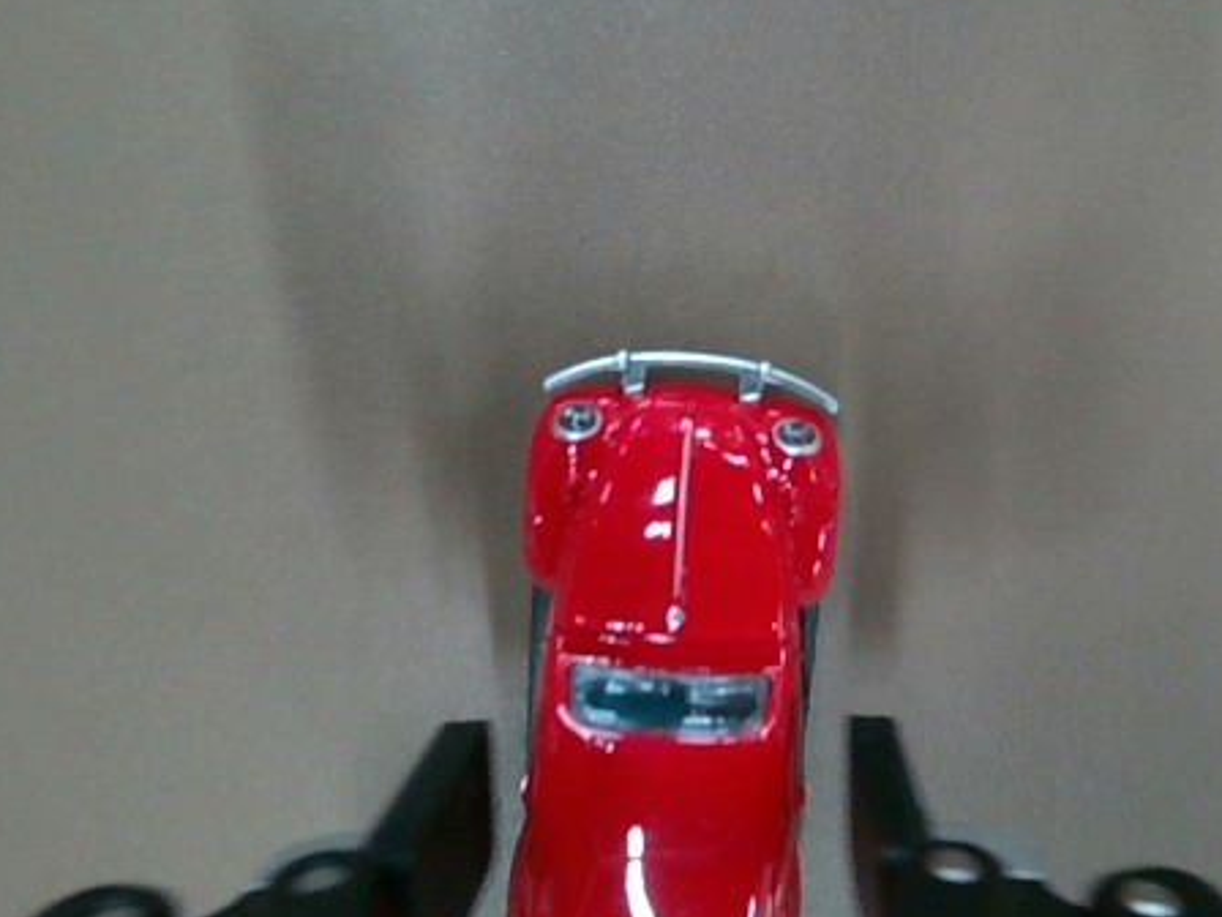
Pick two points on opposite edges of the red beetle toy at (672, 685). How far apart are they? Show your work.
True size ≈ 3.8 cm
Edge pixels: (533, 680), (803, 691)
Apparent size = sqrt((803 - 533)^2 + (691 - 680)^2) = 270 px
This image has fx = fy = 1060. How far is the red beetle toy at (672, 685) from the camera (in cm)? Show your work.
Distance from the camera = focal length * true size / apparent size = 1060 * 3.8 / 270 = 14.9 cm
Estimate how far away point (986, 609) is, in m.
0.178
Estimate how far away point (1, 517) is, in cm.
17.0
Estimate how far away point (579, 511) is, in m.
0.150
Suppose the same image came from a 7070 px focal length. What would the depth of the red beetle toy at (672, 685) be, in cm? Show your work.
Distance from the camera = focal length * true size / apparent size = 7070 * 3.8 / 270 = 99.5 cm
